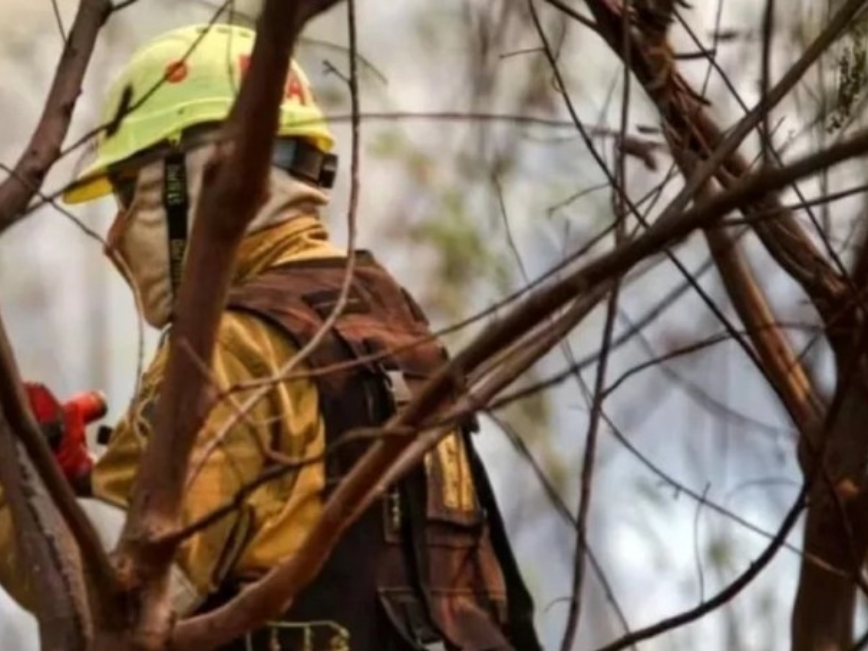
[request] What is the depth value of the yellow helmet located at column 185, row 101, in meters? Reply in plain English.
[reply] Looks like 3.43 meters.
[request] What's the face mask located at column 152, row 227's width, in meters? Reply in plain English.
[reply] I'd say 0.24 meters.
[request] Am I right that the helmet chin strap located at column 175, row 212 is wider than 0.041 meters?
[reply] Nope
